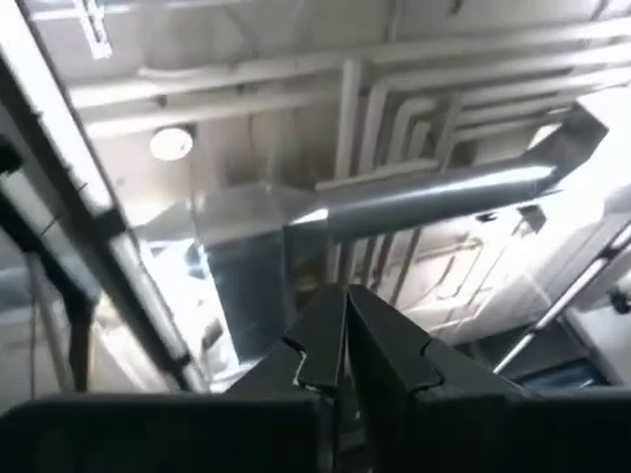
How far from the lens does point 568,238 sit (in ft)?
10.501

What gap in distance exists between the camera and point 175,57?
4.901 feet

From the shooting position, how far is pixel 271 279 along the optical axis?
2.388 metres

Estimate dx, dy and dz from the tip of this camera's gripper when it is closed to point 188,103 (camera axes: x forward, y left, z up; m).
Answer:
(1.571, 0.511, 0.545)

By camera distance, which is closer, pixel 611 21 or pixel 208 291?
pixel 611 21

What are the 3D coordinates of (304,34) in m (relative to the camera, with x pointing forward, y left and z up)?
(1.562, 0.042, 0.739)

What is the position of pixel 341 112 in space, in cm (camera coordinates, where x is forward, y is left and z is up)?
(190.7, -11.2, 55.2)

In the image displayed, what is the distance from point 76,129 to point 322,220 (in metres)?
1.227

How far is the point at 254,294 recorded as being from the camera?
2.478 metres

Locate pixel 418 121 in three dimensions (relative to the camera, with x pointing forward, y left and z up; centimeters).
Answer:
(207.3, -49.6, 55.6)

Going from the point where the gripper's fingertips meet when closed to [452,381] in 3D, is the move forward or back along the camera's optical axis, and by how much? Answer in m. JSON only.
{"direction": "back", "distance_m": 0.049}

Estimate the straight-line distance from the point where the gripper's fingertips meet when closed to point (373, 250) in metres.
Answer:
2.773

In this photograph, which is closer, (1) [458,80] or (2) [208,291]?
(1) [458,80]

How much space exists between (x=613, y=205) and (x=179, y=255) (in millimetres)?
2746

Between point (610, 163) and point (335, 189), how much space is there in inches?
63.15

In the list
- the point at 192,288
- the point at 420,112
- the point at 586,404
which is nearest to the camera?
the point at 586,404

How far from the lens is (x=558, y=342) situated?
496.0 centimetres

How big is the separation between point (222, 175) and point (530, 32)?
1484 mm

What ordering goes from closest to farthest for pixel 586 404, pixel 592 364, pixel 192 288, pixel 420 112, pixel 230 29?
pixel 586 404, pixel 230 29, pixel 420 112, pixel 192 288, pixel 592 364

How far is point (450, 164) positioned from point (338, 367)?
2.453 meters

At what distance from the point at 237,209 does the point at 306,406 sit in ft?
6.874

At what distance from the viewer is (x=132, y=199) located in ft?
6.543

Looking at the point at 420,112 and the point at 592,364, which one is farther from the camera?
the point at 592,364

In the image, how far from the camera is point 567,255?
339.7cm

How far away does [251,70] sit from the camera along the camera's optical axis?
5.228 feet

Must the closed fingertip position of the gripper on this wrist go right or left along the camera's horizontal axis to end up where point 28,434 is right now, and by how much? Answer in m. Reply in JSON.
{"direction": "left", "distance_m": 0.033}

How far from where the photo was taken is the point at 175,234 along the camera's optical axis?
1.971 metres
